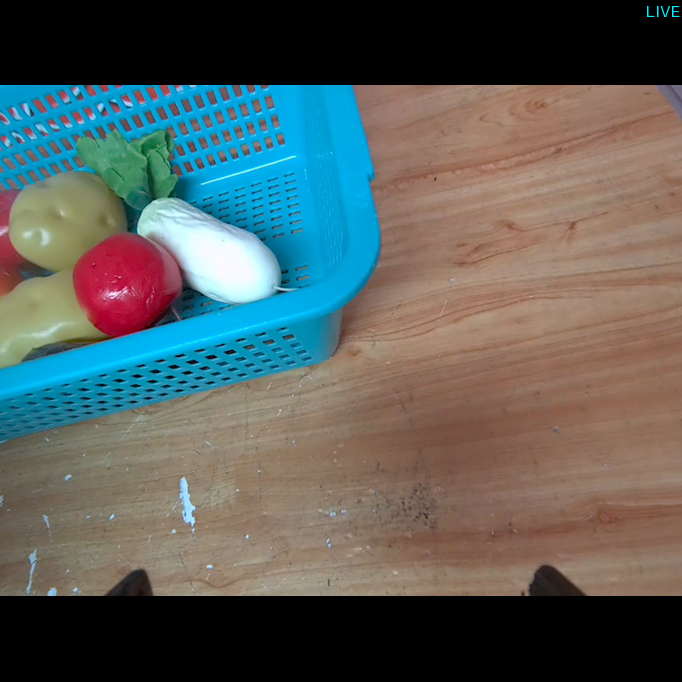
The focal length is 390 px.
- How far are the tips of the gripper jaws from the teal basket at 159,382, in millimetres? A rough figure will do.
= 171
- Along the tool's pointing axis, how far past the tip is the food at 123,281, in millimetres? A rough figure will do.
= 163
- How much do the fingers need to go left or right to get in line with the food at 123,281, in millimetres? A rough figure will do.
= left 124
